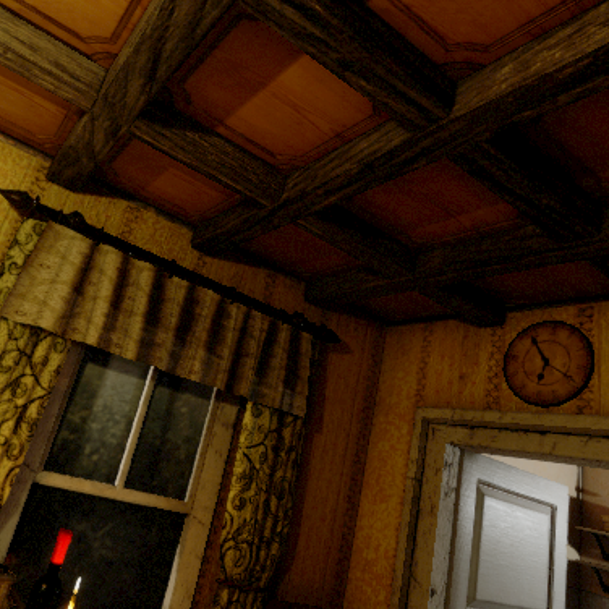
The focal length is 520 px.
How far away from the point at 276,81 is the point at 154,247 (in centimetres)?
136

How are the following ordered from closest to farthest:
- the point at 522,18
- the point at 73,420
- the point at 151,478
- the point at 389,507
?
the point at 522,18 < the point at 73,420 < the point at 151,478 < the point at 389,507

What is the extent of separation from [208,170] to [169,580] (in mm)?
2084

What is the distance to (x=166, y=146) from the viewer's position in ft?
6.56

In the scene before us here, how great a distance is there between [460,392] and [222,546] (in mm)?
1592

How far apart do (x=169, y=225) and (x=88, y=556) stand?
68.1 inches

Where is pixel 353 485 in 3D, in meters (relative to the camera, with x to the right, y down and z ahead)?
(0.29, 1.15, 3.46)

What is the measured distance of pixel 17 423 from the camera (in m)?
2.10

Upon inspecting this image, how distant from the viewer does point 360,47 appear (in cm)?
139

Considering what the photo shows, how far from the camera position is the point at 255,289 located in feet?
10.4

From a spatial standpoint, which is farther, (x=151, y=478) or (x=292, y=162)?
(x=151, y=478)

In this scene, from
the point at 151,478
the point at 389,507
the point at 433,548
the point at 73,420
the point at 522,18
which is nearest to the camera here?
the point at 522,18

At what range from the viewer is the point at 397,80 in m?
1.48

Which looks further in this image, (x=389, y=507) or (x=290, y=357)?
(x=389, y=507)

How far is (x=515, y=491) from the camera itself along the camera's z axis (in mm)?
3427

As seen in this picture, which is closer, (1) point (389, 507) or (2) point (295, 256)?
(2) point (295, 256)

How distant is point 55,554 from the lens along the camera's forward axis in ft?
5.79

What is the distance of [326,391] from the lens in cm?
341

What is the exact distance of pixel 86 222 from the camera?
237 cm

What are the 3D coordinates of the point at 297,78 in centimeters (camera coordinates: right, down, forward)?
(-3, -75, 169)

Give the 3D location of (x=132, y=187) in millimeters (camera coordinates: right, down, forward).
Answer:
(-922, -625, 2622)

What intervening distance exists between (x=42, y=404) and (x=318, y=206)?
1.49 metres

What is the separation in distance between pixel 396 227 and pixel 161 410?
1.55 metres
